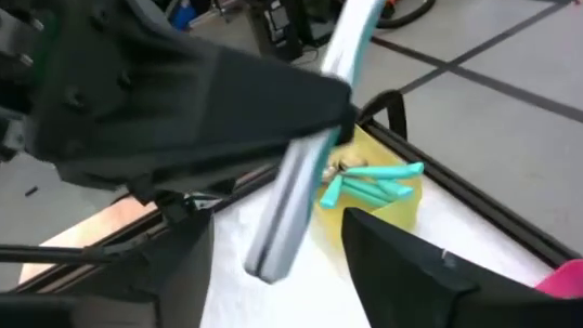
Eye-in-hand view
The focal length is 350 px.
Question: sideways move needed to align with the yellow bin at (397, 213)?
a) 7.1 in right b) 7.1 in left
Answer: a

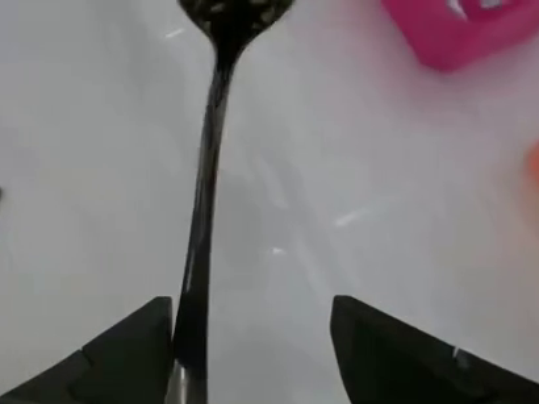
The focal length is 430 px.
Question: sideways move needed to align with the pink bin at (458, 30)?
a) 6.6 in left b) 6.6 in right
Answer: b

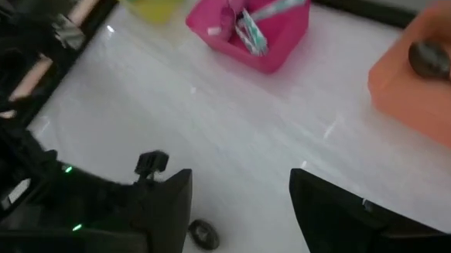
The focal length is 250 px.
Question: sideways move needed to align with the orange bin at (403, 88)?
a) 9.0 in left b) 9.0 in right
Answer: b

